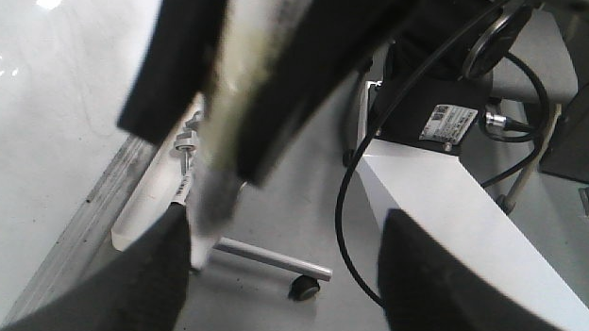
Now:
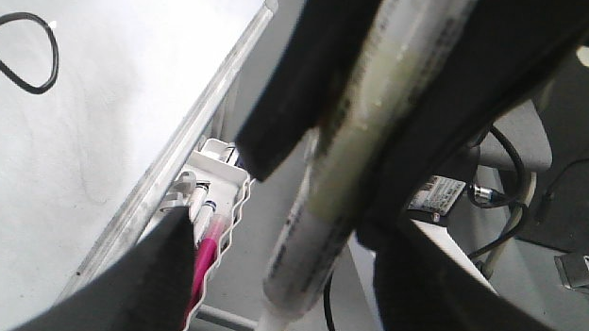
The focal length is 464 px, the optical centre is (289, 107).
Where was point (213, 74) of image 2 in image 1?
hidden
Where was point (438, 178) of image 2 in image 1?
[449, 107]
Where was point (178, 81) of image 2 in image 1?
hidden
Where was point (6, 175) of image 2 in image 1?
[8, 109]
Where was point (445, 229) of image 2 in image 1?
[456, 158]
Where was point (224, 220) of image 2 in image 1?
hidden
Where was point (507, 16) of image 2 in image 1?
moved
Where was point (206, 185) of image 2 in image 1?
hidden
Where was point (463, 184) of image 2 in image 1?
[475, 112]
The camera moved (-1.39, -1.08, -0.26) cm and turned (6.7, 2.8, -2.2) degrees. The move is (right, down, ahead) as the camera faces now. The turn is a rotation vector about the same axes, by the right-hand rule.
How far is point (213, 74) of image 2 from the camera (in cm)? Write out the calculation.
In image 1: hidden, so can't triangulate
Depth by eye ~ 40.7 cm
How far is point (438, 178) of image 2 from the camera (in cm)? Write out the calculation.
In image 1: (449, 107)
Lens distortion: small
With the camera's turn undone = (449, 107) rotated by (-6.7, -2.8, 2.2) degrees = (424, 167)
Disparity in x = 424 - 438 = -14 px
Pixels from centre = 424 - 289 = 135 px
Depth = (focal length * move right - pixels from centre * move ahead) / disparity = (464 * (-1.39) - 135 * (-0.26)) / (-14) = (-644.96 - (-35.1)) / (-14) = -609.86 / (-14) = 43.6 cm
